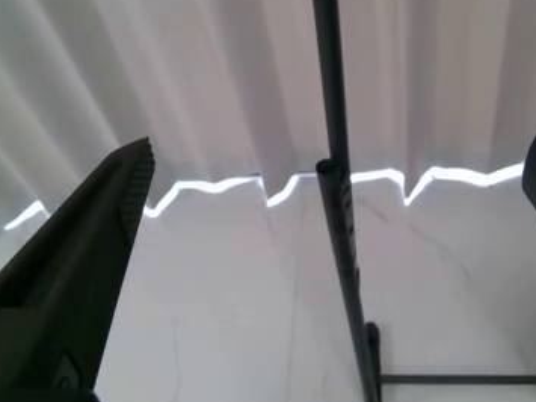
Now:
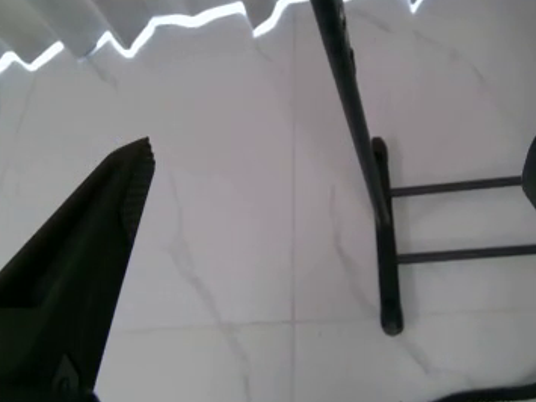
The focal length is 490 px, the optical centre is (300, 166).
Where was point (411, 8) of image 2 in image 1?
[405, 201]
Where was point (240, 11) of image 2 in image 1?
[258, 180]
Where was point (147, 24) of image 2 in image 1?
[172, 187]
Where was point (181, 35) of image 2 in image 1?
[202, 200]
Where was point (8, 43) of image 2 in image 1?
[38, 194]
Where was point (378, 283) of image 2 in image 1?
out of view
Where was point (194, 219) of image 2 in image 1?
[190, 384]
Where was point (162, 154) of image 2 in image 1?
[168, 314]
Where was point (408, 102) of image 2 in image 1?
[401, 289]
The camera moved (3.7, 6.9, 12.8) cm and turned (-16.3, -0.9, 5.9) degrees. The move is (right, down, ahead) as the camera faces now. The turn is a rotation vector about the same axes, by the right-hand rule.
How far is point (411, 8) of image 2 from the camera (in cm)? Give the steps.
Match in image 1: (405, 201)
Lens distortion: small
Corrected for the turn = (405, 201) rotated by (16.3, 0.9, -5.9) degrees = (412, 48)
Parallax in y = 48 - 8 = 40 px
Pixels from centre = 48 - 166 = -118 px
Depth = (focal length * move down - pixels from centre * move ahead) / parallax = (490 * 6.9 - (-118) * 12.8) / 40 = (3381 - (-1510.4)) / 40 = 4891.4 / 40 = 122.3 cm
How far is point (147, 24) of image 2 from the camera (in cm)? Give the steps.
Match in image 1: (172, 187)
Lens distortion: small
Corrected for the turn = (172, 187) rotated by (16.3, 0.9, -5.9) degrees = (173, 59)
Parallax in y = 59 - 24 = 35 px
Pixels from centre = 59 - 166 = -107 px
Depth = (focal length * move down - pixels from centre * move ahead) / parallax = (490 * 6.9 - (-107) * 12.8) / 35 = (3381 - (-1369.6)) / 35 = 4750.6 / 35 = 135.7 cm
